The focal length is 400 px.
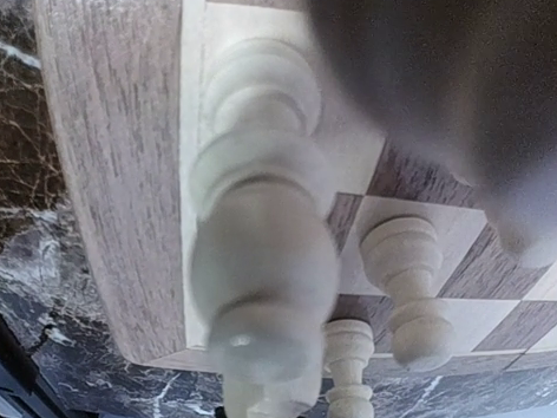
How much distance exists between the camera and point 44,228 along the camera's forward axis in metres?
0.11

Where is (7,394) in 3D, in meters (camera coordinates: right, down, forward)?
(-0.196, 0.133, 0.225)

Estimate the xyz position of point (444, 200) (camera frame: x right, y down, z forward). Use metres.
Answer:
(0.032, -0.002, 0.073)

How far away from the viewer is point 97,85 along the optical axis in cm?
5.5

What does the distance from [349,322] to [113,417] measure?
30.2 centimetres

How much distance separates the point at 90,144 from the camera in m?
0.06

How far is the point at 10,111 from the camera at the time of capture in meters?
0.08

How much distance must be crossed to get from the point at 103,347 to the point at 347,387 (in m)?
0.12

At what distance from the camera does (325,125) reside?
62mm

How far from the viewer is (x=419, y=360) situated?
0.201 ft

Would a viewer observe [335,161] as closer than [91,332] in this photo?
Yes

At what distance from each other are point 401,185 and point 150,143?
4.4 cm

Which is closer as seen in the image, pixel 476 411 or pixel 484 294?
pixel 484 294

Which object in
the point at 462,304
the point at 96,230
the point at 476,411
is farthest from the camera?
the point at 476,411

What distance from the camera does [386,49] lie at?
0.05m

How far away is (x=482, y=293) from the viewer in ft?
0.32

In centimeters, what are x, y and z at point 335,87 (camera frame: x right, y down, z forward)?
(0.8, -1.8, 5.7)

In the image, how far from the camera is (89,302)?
139 millimetres

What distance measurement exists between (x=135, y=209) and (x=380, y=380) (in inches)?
6.84

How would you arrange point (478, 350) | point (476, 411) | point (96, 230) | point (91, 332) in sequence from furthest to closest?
point (476, 411), point (91, 332), point (478, 350), point (96, 230)

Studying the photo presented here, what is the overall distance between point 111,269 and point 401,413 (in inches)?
9.45

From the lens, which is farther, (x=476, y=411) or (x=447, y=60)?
(x=476, y=411)

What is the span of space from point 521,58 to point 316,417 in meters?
0.24
